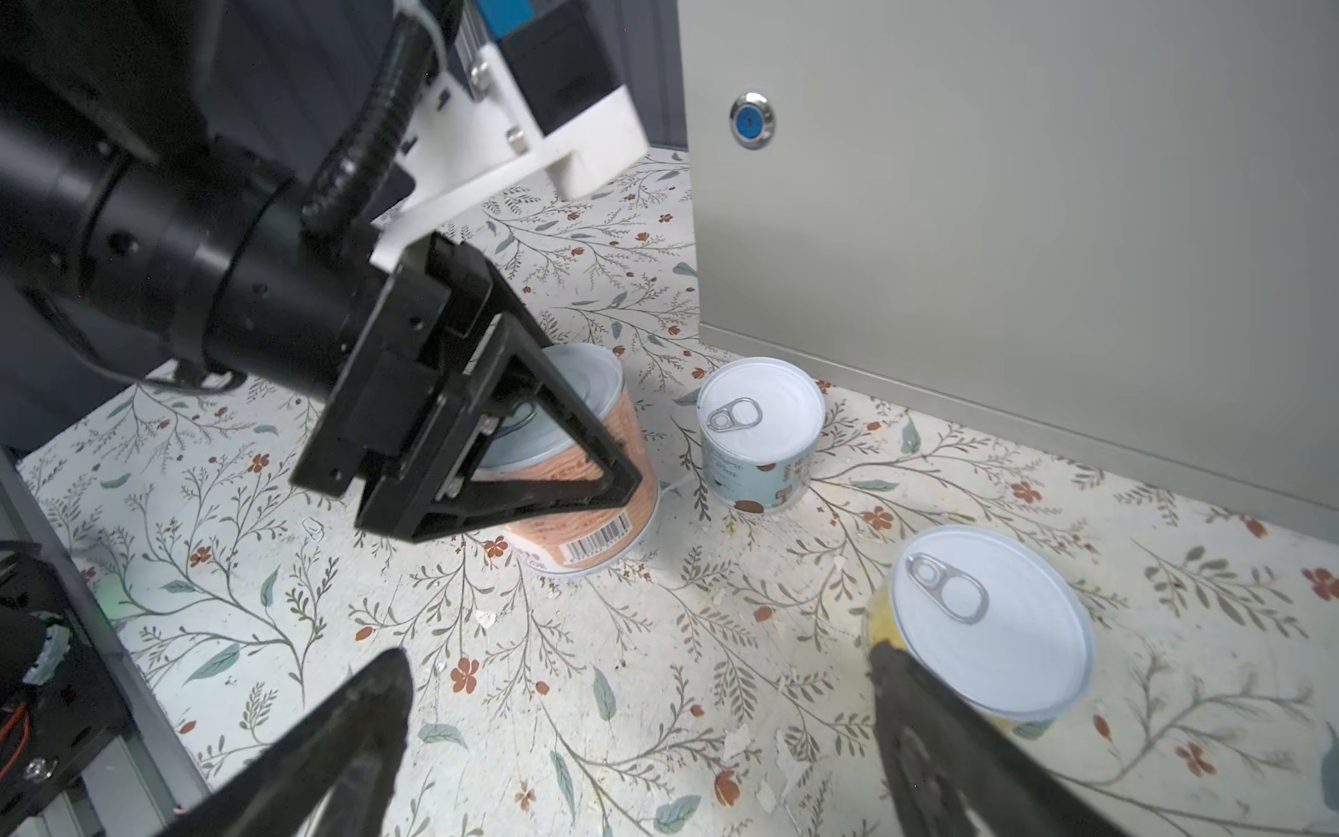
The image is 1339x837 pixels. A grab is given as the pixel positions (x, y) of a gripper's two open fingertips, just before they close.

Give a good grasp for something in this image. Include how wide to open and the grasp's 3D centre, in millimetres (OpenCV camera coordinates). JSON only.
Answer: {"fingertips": [[688, 433], [830, 444]], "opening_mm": 90, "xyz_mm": [73, 20, 306]}

